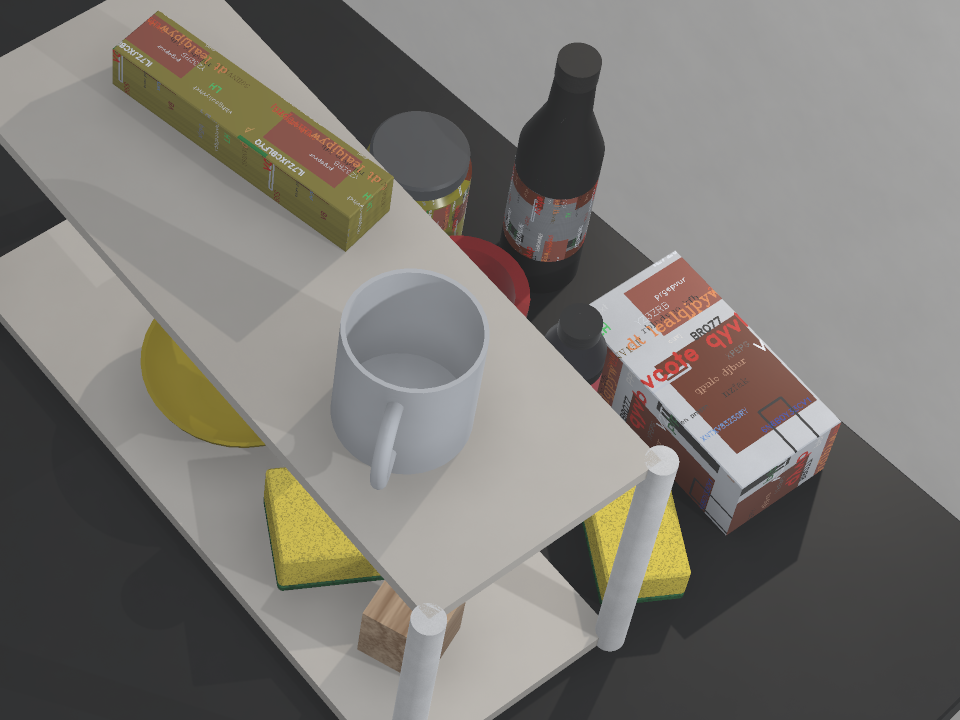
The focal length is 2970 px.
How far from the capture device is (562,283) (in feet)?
7.036

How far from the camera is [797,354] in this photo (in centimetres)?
257.2

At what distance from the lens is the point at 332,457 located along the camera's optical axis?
5.850 feet

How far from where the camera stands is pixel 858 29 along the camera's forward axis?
2.251m

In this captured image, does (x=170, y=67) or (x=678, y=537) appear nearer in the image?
(x=170, y=67)

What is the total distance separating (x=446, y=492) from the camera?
1.778 metres

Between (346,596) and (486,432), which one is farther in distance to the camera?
(346,596)

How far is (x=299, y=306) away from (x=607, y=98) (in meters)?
0.772

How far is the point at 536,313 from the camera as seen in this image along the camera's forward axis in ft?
7.008

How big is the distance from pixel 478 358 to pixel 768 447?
14.12 inches

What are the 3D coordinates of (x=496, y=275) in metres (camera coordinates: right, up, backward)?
(0.012, 0.060, -2.112)

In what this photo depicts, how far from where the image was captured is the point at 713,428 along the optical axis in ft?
6.630

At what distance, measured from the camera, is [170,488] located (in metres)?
2.013

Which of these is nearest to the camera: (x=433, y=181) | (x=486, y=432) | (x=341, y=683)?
(x=486, y=432)

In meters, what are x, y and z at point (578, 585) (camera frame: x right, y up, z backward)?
(0.067, -0.153, -2.017)

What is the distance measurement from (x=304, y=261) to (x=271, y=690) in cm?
29.4

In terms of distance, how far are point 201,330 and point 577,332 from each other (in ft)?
0.983
